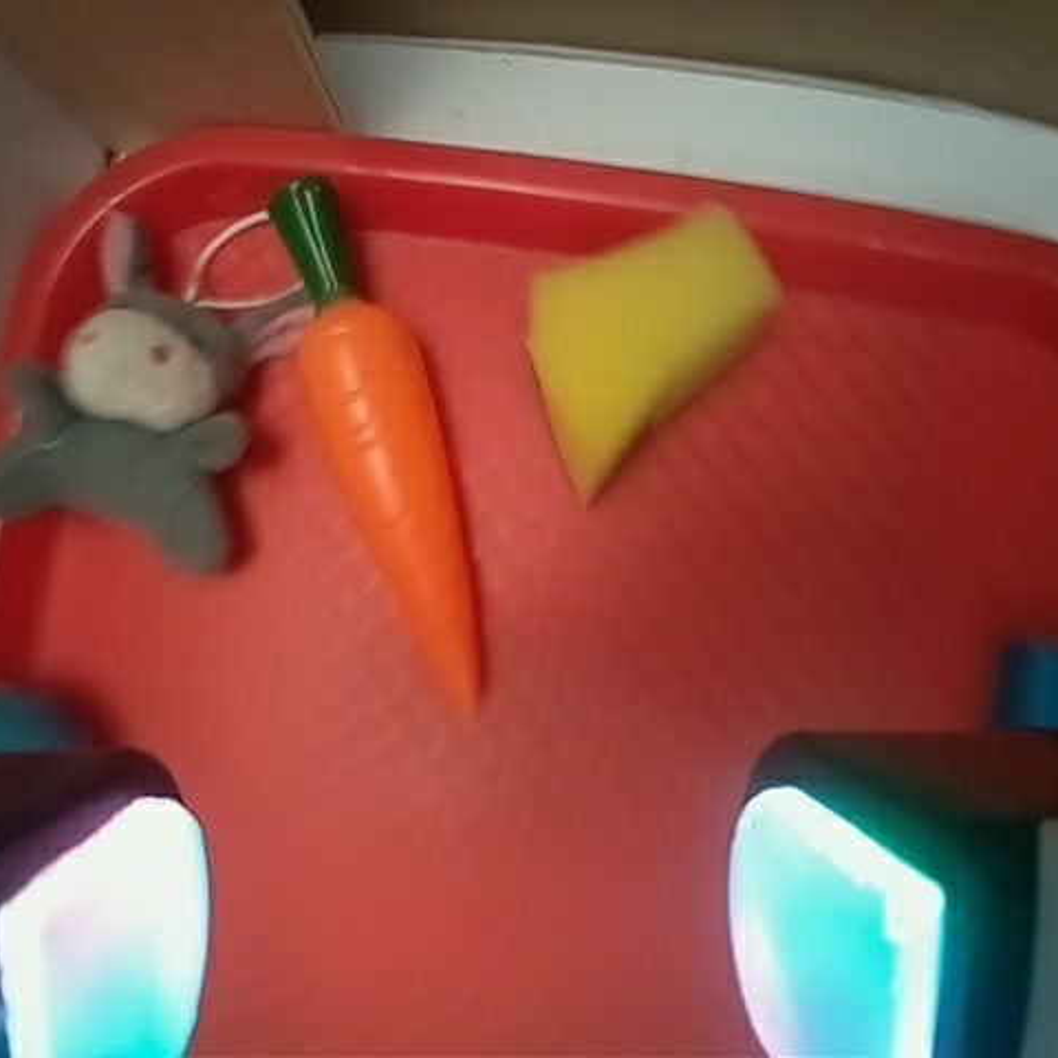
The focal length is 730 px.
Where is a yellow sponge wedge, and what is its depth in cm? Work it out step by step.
Pixel: (640, 336)
Opposite edges: (545, 407), (737, 218)
Size in the image = sqrt((737 - 545)^2 + (407 - 218)^2) = 269 px
Physical size: about 5.7 cm
Depth = focal length * physical size / size in the image = 730 * 5.7 / 269 = 15.5 cm
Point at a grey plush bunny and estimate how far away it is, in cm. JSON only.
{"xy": [128, 419], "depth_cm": 16.3}
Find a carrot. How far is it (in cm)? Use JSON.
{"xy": [395, 481], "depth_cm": 16.5}
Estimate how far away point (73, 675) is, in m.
0.187
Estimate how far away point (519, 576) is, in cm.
17.6
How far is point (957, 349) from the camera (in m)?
0.166
